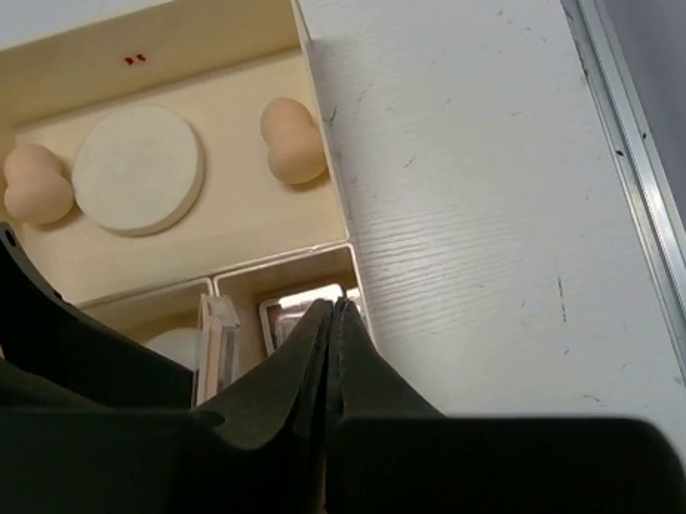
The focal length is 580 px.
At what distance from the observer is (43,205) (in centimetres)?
37.0

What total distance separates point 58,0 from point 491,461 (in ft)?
1.638

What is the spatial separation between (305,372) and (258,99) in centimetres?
32.3

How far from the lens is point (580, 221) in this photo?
34.6 cm

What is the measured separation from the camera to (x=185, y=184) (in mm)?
372

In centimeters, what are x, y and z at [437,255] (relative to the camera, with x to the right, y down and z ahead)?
(5.8, -0.1, 35.4)

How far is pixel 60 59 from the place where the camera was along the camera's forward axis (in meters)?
0.357

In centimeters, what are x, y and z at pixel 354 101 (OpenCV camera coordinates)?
(0.8, -10.3, 38.3)

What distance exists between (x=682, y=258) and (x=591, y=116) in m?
0.104

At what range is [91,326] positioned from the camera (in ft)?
0.792

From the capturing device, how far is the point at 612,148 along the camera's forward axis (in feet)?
1.175

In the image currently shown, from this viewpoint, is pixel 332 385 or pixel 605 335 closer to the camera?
pixel 332 385

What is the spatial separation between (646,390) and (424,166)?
185 millimetres

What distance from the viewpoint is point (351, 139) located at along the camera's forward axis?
1.240ft

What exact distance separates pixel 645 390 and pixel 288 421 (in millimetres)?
311

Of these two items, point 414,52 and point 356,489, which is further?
point 414,52

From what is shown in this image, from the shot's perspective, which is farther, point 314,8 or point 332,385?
point 314,8

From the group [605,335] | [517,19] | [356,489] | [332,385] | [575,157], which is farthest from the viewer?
[517,19]

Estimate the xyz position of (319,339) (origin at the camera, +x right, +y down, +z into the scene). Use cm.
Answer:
(-0.5, 1.6, 11.3)

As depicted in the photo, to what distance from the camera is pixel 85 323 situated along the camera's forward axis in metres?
0.241

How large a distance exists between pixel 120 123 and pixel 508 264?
26.8cm

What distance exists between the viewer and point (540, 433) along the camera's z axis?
0.108ft

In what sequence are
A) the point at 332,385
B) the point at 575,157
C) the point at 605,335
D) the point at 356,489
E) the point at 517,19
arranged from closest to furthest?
the point at 356,489, the point at 332,385, the point at 605,335, the point at 575,157, the point at 517,19
